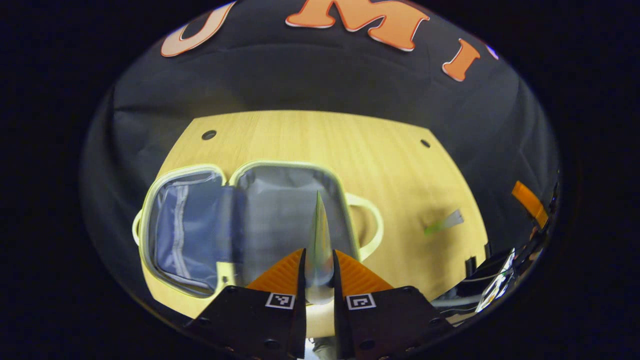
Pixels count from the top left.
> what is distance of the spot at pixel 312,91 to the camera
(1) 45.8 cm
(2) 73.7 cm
1
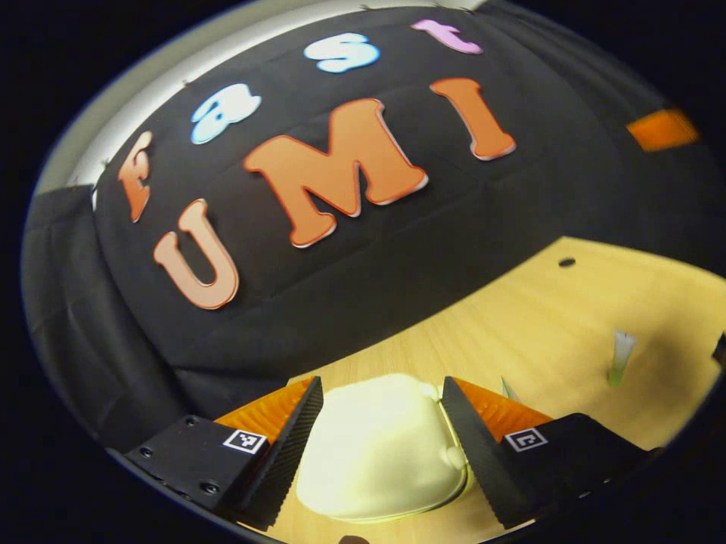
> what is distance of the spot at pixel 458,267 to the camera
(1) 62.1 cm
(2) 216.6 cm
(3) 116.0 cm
1
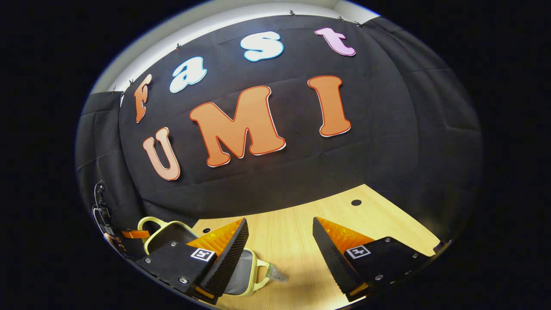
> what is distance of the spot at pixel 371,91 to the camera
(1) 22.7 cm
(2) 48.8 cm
2
